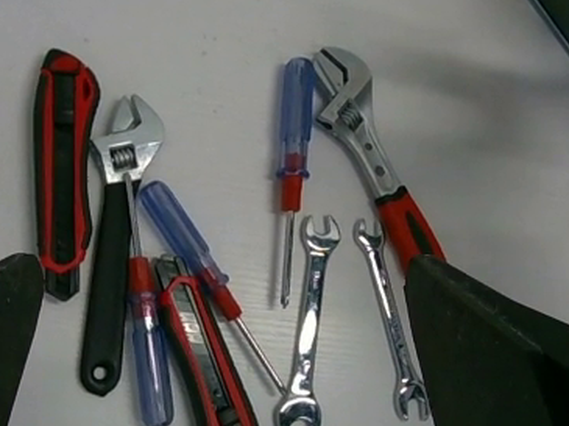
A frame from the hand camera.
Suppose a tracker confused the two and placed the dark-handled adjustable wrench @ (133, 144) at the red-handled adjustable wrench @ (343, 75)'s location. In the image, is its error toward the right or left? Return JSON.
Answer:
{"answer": "right"}
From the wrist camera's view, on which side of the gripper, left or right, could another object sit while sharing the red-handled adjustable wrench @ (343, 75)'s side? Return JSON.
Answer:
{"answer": "right"}
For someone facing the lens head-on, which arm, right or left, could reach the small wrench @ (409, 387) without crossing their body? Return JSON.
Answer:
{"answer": "left"}
